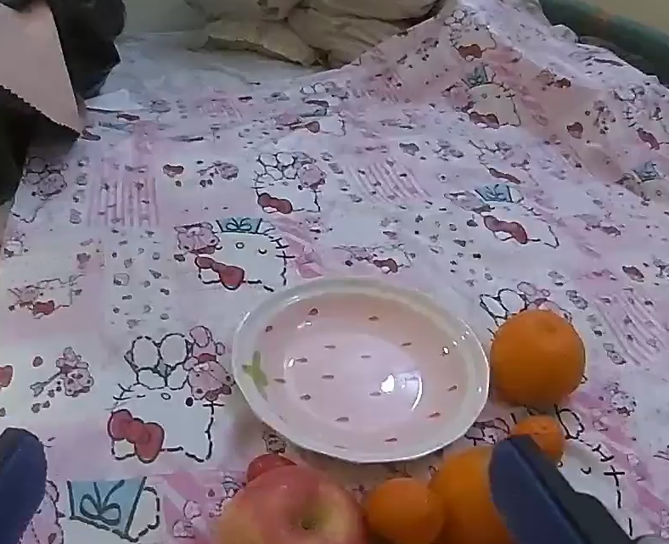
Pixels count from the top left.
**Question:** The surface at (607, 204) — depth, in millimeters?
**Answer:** Approximately 681 millimeters

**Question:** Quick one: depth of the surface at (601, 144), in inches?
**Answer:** Approximately 30.2 inches

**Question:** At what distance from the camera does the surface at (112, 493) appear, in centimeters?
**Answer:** Approximately 28.8 centimeters

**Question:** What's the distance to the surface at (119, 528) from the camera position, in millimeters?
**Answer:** Approximately 272 millimeters

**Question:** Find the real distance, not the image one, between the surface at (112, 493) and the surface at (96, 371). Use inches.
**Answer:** Approximately 4.7 inches

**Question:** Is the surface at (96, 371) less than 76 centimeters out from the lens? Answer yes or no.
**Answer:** Yes

